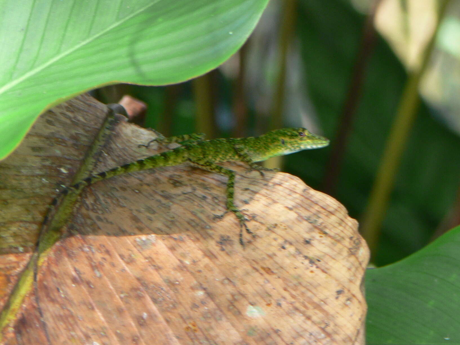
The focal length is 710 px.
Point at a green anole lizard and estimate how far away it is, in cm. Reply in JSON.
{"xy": [210, 160], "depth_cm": 19.6}
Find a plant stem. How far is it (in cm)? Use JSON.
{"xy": [358, 76], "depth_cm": 27.8}
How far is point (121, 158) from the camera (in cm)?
17.6
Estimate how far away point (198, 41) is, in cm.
15.2
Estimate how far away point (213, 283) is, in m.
0.151
